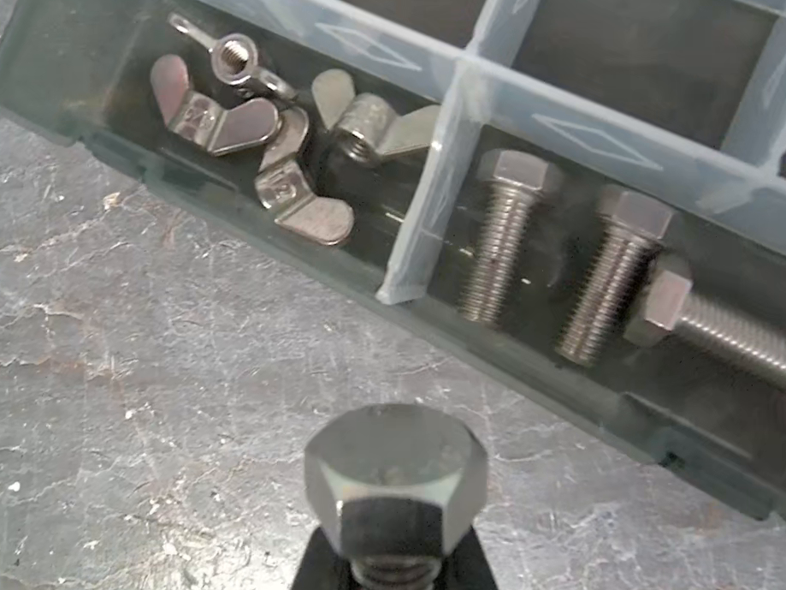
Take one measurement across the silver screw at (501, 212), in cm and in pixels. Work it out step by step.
True size ≈ 4.4 cm
Edges: (463, 293), (529, 154)
Apparent size = √((529 - 463)² + (293 - 154)²) = 154 px
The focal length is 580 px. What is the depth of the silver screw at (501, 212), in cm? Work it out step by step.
Distance = focal length × true size / apparent size = 580 × 4.4 / 154 = 16.6 cm
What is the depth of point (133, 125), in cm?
23.0
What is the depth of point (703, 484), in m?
0.137
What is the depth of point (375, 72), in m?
0.200
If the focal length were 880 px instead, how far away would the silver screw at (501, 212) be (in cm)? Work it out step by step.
Distance = focal length × true size / apparent size = 880 × 4.4 / 154 = 25.1 cm
